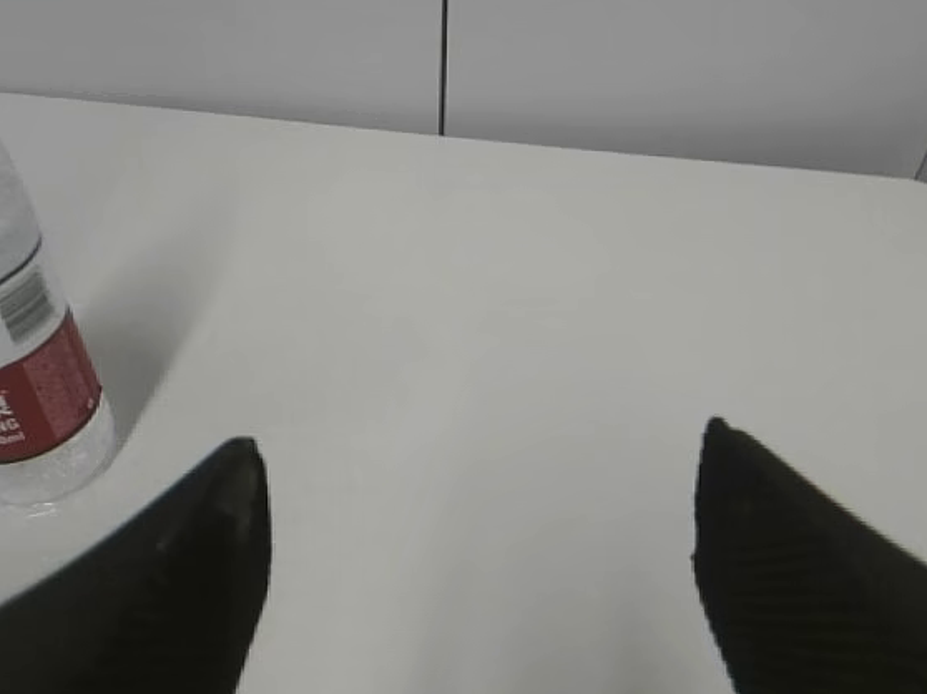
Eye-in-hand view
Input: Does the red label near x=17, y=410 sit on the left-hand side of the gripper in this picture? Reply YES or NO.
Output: YES
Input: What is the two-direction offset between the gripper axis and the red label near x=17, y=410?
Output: Go 0.181 m to the left and 0.095 m down.
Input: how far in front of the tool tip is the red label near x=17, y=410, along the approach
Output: The red label near x=17, y=410: 0.184 m.
